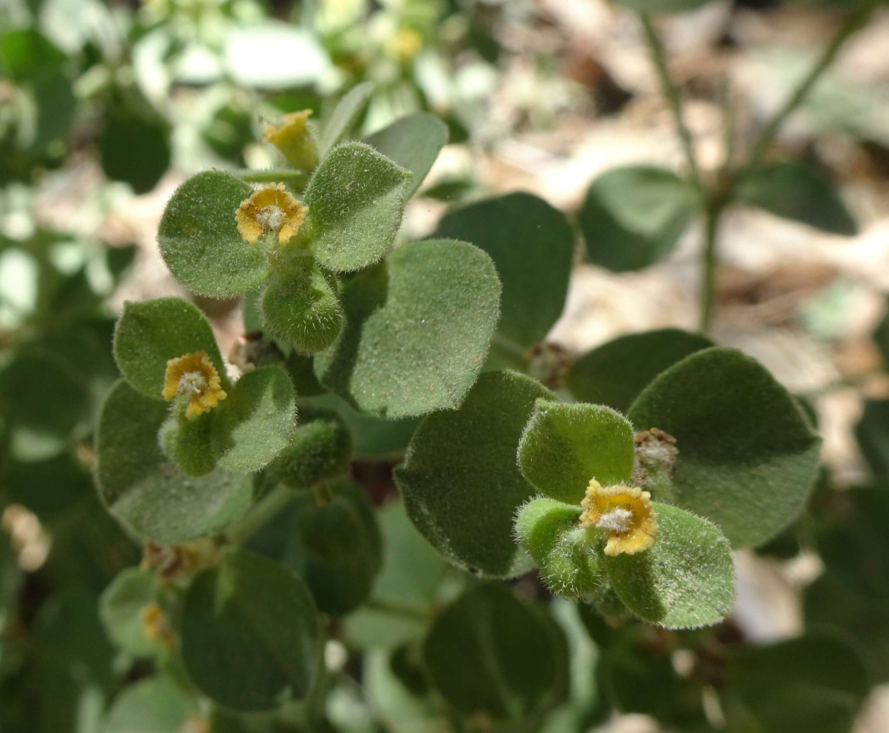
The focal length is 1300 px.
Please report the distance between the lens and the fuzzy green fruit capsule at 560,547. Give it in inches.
2.1

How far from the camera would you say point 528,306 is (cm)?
6.6

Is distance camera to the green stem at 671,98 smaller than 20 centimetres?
Yes

